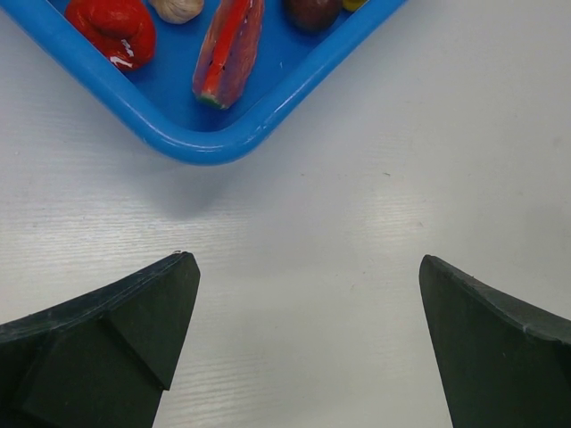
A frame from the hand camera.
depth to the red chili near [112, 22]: 25.5 centimeters
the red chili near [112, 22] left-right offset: Left by 13.5 centimeters
